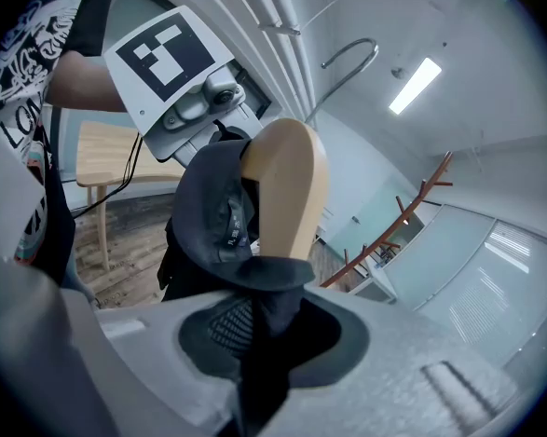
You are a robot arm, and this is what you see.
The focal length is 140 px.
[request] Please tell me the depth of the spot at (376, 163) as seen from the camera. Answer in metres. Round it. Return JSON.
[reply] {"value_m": 2.6}
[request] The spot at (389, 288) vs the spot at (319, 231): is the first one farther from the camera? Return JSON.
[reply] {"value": false}
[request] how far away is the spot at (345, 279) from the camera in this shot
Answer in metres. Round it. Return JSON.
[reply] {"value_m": 2.8}
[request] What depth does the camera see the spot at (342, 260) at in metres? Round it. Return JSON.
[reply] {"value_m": 3.4}
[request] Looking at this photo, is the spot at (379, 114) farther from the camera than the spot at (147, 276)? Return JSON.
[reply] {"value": true}
